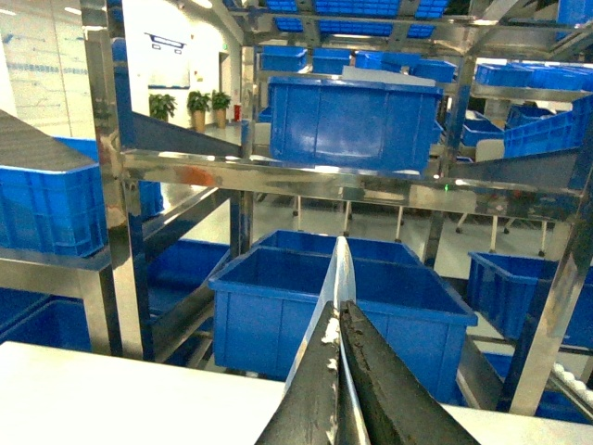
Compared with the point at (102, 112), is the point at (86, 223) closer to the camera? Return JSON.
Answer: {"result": false}
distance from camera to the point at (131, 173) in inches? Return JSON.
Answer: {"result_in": 21.3}
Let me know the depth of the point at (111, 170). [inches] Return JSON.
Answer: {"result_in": 21.3}
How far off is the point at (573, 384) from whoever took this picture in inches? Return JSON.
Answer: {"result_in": 30.4}
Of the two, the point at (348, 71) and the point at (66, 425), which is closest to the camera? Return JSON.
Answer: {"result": "point at (66, 425)"}
